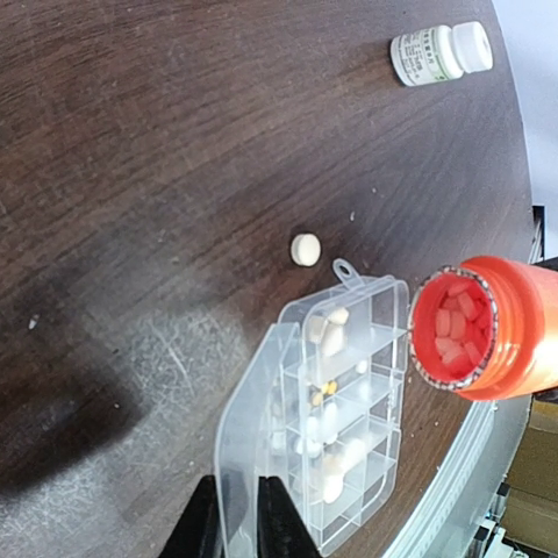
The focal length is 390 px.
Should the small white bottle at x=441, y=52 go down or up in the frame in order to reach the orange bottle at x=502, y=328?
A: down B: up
A
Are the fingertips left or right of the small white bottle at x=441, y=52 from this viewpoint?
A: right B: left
B
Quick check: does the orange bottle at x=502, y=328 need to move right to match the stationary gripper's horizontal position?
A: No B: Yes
A
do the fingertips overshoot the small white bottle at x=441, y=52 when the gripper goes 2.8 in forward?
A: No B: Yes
A
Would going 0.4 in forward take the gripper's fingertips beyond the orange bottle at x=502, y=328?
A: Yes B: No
B
